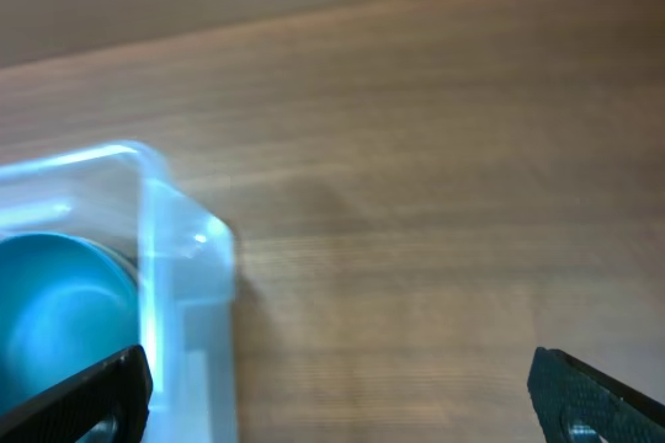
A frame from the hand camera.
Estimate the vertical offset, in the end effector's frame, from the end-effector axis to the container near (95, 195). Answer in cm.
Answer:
2.9 cm down
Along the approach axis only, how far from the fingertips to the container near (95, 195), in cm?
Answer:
18.9 cm
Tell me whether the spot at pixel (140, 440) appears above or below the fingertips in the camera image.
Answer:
Below
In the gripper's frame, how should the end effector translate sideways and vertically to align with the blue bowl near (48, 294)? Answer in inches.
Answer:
10.2 in left and 5.0 in down
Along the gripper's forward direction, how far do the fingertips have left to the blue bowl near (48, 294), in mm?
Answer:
206 mm
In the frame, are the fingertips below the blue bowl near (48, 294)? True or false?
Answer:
True
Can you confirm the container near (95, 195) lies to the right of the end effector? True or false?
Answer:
False
